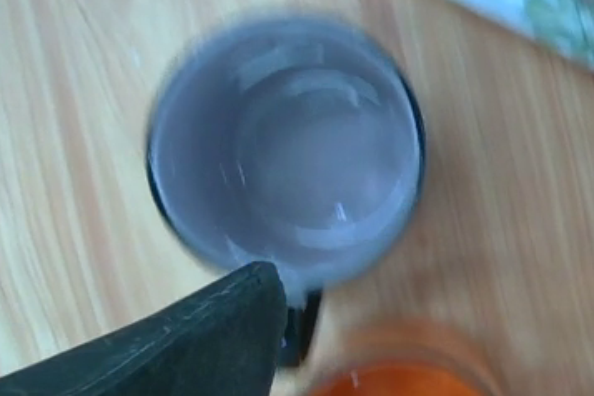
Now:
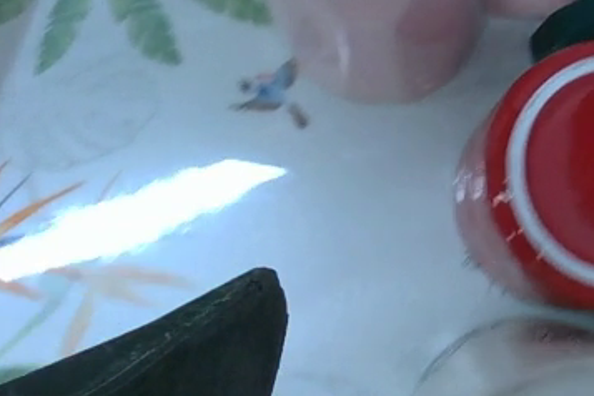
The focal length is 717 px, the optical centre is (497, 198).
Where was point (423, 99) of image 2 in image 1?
out of view
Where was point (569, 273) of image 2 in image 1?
out of view
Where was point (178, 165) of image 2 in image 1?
out of view
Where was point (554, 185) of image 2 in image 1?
out of view
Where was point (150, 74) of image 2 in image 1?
out of view
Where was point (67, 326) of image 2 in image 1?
out of view
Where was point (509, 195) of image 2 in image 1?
out of view
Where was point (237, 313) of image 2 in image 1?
on the gripper
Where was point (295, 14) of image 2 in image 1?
out of view
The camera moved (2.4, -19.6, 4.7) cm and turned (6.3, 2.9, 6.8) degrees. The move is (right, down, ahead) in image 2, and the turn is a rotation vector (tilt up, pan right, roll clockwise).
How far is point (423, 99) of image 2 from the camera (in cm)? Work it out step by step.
Match in image 1: out of view, so can't triangulate
Depth ~ 29.2 cm
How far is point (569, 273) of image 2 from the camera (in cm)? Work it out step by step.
Match in image 1: out of view, so can't triangulate
Depth ~ 20.5 cm
